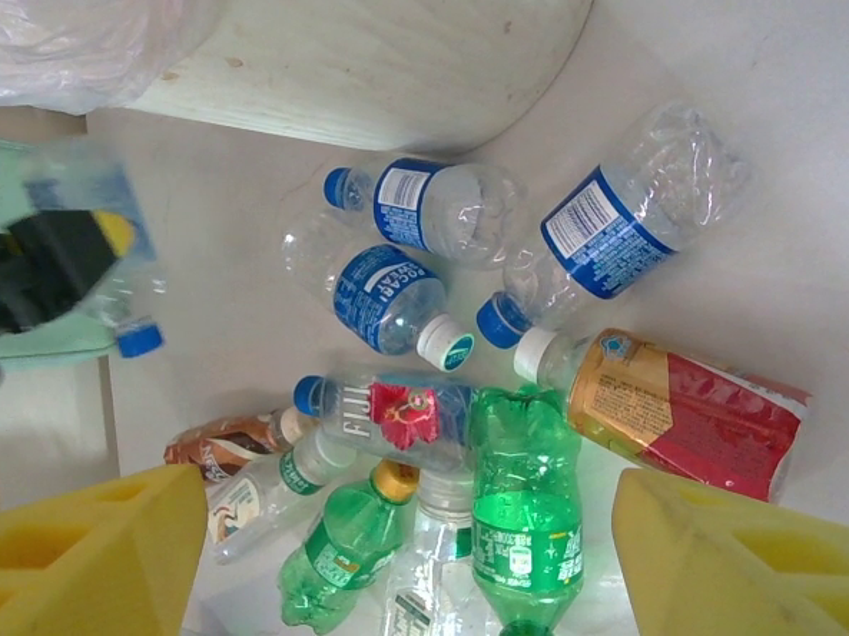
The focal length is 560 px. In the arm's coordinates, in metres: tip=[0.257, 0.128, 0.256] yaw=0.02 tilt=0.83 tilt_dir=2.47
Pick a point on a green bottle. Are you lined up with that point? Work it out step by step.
Green bottle: pixel (527, 553)
Going straight down, the gripper lands at: (694, 379)
Error right in the picture ≈ -0.078 m
Error up in the picture ≈ -0.095 m
Picture right, in the arm's axes = (cos(yaw), sin(yaw)) = (cos(0.02), sin(0.02)) = (1.000, 0.020)
Picture up, in the arm's axes = (-sin(yaw), cos(yaw)) = (-0.020, 1.000)
Move = error right × picture right + error up × picture up = -0.078 × (1.000, 0.020) + (-0.095) × (-0.020, 1.000) = (-0.076, -0.097) m
Goal = tip + move = (0.257, 0.128) + (-0.076, -0.097) = (0.181, 0.031) m
Distance to move = √((-0.076)² + (-0.097)²) = 0.123 m
Lined up (within 0.02 m)? 0.123 ≥ 0.02, so no
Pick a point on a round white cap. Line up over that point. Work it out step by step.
Round white cap: pixel (530, 350)
Going straight down, the gripper lands at: (694, 379)
Error right in the picture ≈ -0.084 m
Error up in the picture ≈ 0.007 m
Picture right, in the arm's axes = (cos(yaw), sin(yaw)) = (cos(0.02), sin(0.02)) = (1.000, 0.020)
Picture up, in the arm's axes = (-sin(yaw), cos(yaw)) = (-0.020, 1.000)
Move = error right × picture right + error up × picture up = -0.084 × (1.000, 0.020) + 0.007 × (-0.020, 1.000) = (-0.084, 0.005) m
Goal = tip + move = (0.257, 0.128) + (-0.084, 0.005) = (0.173, 0.133) m
Distance to move = √((-0.084)² + 0.005²) = 0.084 m
Already lined up (within 0.02 m)? 0.084 ≥ 0.02, so no
